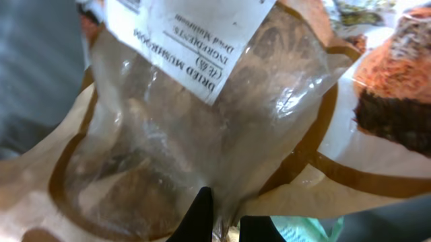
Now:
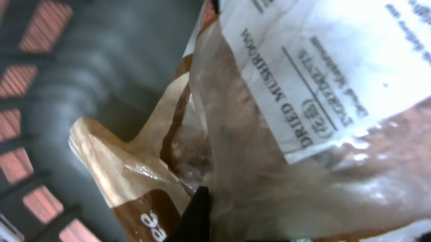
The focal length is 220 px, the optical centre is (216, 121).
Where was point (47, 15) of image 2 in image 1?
out of view
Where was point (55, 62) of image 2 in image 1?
out of view
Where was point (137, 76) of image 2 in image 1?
[51, 58]
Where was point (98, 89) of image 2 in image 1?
[15, 78]
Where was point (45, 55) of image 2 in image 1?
out of view
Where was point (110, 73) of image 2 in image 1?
[22, 59]
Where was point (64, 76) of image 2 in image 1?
out of view
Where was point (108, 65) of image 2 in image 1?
[16, 51]
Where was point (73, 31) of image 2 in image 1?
out of view
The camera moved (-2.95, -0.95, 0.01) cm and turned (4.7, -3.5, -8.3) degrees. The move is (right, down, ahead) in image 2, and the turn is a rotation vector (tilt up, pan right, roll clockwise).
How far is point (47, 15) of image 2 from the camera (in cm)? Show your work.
Same point in image 1: out of view, so can't triangulate
Depth by eye ≈ 8.8 cm
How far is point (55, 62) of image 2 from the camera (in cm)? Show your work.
Same point in image 1: out of view, so can't triangulate
Depth by eye ≈ 10.9 cm
